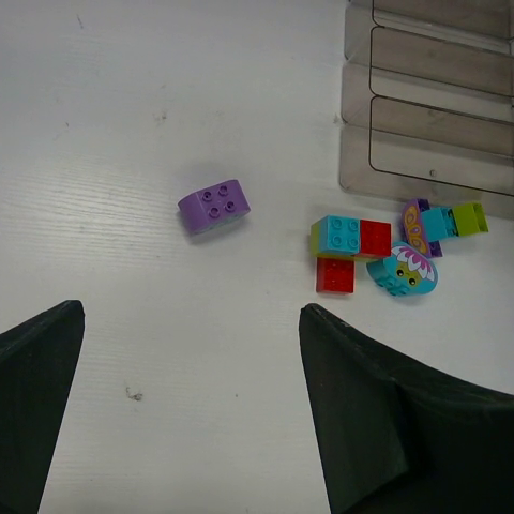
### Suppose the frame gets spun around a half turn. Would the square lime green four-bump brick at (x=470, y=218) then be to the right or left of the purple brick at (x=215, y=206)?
Left.

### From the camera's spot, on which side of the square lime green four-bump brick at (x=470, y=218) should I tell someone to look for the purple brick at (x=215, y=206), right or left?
Left.

